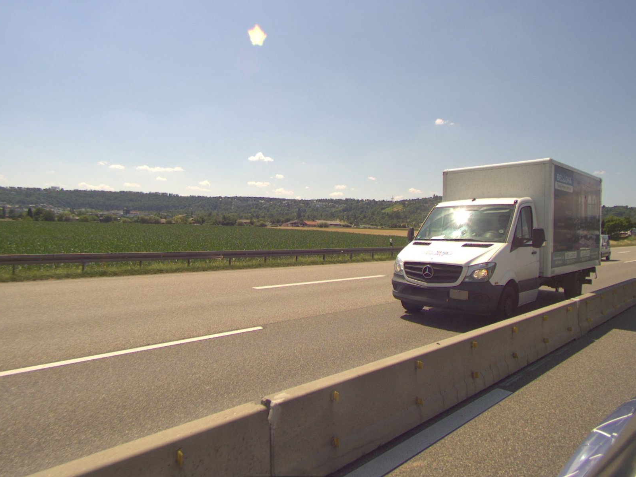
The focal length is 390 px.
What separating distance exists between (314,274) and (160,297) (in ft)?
21.9

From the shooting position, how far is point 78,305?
25.0 ft

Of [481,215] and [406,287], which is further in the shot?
[481,215]

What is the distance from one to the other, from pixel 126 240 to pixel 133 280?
1578 inches

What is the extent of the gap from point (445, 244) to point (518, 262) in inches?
47.7

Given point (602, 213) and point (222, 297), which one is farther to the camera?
point (602, 213)

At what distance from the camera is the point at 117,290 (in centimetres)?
969

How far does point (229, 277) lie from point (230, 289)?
307 centimetres

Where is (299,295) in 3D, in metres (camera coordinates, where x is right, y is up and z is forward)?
(-0.46, -1.33, 9.50)

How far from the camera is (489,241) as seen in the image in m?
7.08

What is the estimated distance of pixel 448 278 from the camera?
6925mm

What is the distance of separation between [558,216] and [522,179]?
0.98 metres

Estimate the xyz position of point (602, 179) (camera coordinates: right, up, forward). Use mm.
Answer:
(7229, 1454, 10626)

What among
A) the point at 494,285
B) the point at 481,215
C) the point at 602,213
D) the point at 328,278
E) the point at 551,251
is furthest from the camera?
the point at 328,278

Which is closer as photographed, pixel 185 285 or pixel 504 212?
pixel 504 212

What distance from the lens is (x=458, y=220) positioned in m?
8.92

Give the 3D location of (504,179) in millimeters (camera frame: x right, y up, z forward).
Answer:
(3954, 1217, 8734)

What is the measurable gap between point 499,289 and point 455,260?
791mm

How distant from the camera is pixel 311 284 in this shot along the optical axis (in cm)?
1179

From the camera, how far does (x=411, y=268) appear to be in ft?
25.2

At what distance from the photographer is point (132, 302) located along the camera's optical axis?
8096 millimetres

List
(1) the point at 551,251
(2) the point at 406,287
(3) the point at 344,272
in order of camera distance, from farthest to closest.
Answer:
1. (3) the point at 344,272
2. (1) the point at 551,251
3. (2) the point at 406,287

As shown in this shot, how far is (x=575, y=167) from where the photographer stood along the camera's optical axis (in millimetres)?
8935
